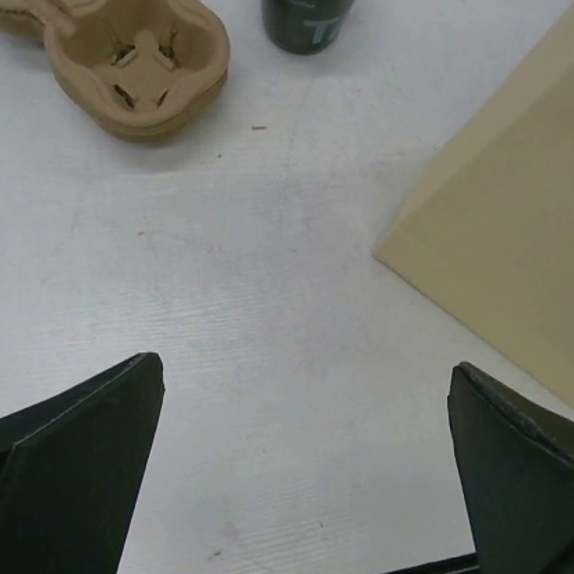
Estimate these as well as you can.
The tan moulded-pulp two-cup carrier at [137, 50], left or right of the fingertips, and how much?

Left by 133 millimetres

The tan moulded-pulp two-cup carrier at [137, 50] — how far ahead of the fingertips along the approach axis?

About 310 millimetres

